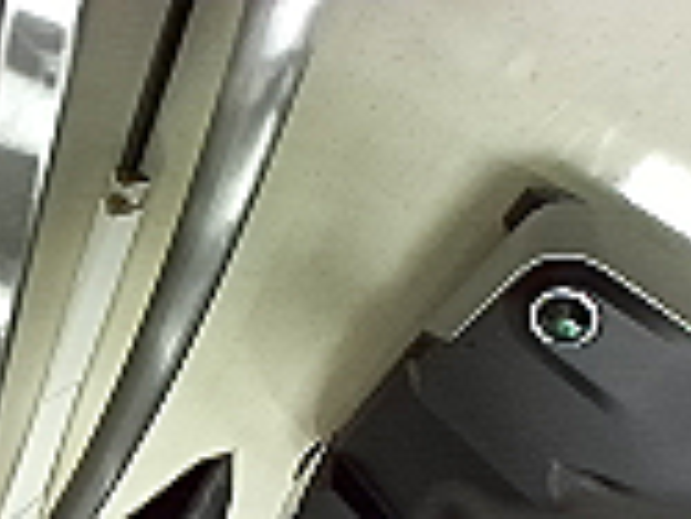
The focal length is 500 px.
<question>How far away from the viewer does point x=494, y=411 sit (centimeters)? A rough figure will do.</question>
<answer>51 cm</answer>
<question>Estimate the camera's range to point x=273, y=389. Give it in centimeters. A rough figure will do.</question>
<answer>99 cm</answer>
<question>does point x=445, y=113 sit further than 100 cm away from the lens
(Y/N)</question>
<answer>N</answer>
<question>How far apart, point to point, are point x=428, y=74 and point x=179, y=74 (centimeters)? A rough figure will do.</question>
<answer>44 cm</answer>
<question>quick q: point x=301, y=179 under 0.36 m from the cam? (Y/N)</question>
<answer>N</answer>
